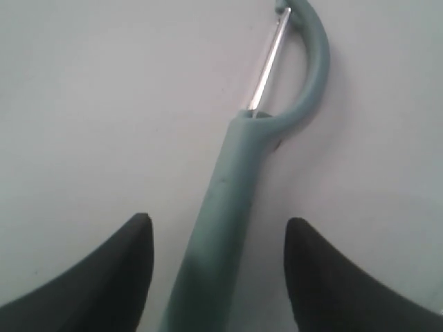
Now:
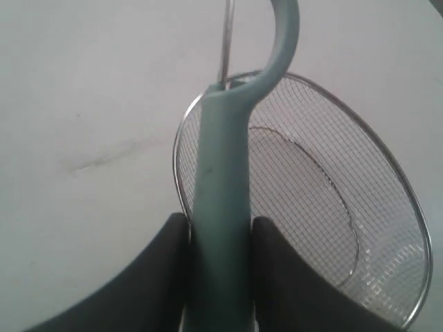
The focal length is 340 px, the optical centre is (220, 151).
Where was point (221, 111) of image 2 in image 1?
moved
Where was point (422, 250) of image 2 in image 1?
out of view
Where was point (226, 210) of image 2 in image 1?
moved
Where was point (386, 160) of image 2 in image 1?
out of view
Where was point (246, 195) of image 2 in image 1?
moved
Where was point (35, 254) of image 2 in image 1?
out of view
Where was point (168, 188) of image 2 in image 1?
out of view
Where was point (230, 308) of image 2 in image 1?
moved
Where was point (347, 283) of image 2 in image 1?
out of view
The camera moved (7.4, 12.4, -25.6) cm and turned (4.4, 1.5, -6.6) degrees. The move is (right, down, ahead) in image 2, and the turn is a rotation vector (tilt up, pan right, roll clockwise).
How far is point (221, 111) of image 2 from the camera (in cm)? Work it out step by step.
Same point in image 1: it moved, so can't triangulate
Estimated depth ≈ 12.0 cm
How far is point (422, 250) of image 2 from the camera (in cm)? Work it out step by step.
Same point in image 1: out of view, so can't triangulate
Estimated depth ≈ 34.8 cm
